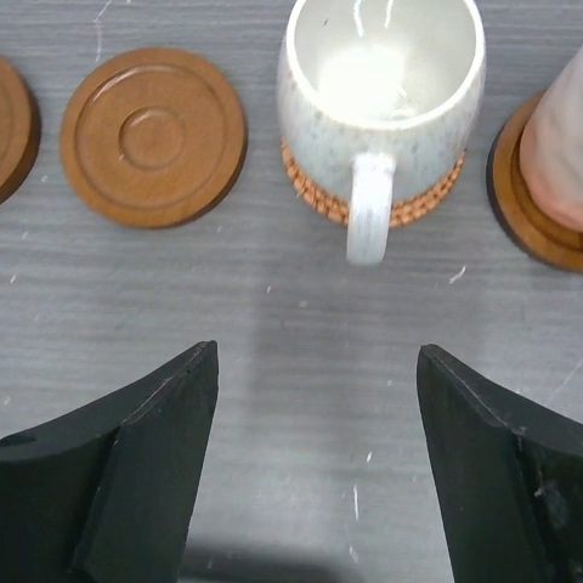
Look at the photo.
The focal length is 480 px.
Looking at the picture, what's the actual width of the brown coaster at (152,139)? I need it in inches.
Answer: 4.2
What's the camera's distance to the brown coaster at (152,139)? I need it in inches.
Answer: 11.0
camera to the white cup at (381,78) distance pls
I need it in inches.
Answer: 9.0
